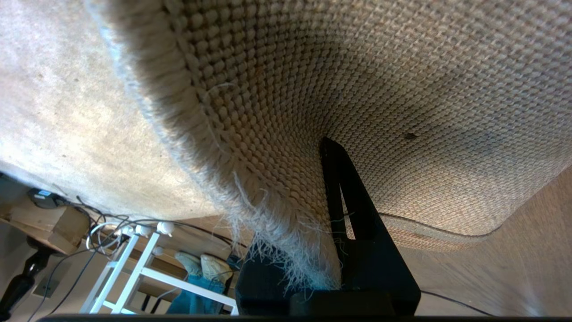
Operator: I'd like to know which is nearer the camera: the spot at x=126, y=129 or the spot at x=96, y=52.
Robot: the spot at x=96, y=52
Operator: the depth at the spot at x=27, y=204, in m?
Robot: 1.039 m
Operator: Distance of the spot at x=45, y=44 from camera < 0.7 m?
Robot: yes
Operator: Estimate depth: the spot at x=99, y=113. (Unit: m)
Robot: 0.406 m
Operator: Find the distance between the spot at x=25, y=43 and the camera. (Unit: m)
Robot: 0.307 m
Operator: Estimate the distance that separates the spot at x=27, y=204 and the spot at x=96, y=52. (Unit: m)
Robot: 1.086 m
